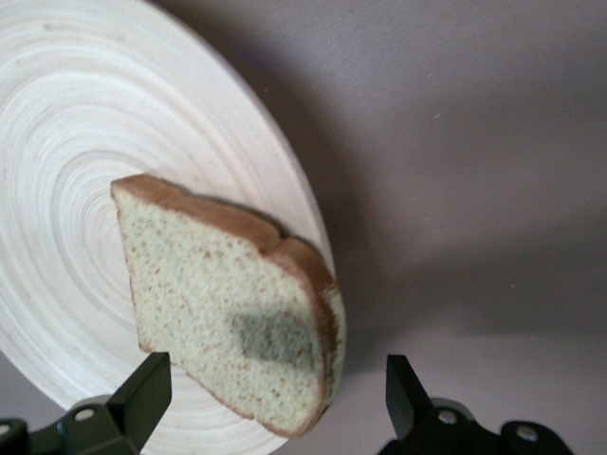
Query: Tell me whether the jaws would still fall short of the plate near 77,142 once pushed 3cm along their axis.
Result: Yes
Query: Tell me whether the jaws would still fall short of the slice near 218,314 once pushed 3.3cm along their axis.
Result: No
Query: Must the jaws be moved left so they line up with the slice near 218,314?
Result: Yes
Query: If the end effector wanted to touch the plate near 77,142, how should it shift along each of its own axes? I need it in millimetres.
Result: Left 124mm, up 104mm, forward 66mm
